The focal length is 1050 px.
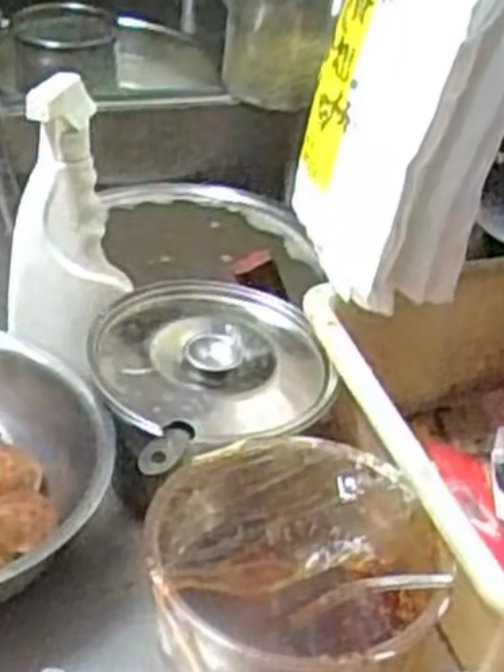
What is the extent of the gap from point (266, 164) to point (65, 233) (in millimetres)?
704

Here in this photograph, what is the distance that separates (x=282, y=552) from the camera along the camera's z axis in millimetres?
646

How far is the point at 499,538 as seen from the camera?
74.3cm

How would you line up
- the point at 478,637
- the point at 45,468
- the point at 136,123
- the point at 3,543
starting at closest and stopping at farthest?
1. the point at 478,637
2. the point at 3,543
3. the point at 45,468
4. the point at 136,123

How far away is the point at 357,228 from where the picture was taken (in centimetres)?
76.8

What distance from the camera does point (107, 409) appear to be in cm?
70.5

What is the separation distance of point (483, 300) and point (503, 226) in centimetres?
20.5

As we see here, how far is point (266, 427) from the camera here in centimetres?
69.3

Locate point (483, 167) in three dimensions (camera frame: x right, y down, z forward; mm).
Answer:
(148, -108, 680)

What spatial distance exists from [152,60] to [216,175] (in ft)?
1.311

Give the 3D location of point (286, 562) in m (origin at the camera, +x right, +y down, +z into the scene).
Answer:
(0.021, 0.140, 0.642)

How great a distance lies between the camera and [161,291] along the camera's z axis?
2.660 ft

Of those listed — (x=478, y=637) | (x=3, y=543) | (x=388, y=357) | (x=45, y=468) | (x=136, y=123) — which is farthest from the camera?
(x=136, y=123)

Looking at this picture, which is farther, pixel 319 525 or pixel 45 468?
pixel 45 468

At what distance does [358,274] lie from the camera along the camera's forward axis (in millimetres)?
776

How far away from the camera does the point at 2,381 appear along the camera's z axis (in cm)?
77.1

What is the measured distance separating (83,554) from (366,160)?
1.123 ft

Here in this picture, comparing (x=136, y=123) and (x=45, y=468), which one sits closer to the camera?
(x=45, y=468)

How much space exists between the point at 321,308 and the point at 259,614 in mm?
229

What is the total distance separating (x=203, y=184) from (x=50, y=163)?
0.722 metres

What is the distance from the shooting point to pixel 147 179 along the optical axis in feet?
4.685

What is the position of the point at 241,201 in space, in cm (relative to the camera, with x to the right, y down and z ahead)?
(-1.4, -18.0, 142.1)

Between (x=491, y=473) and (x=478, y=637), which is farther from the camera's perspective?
(x=491, y=473)
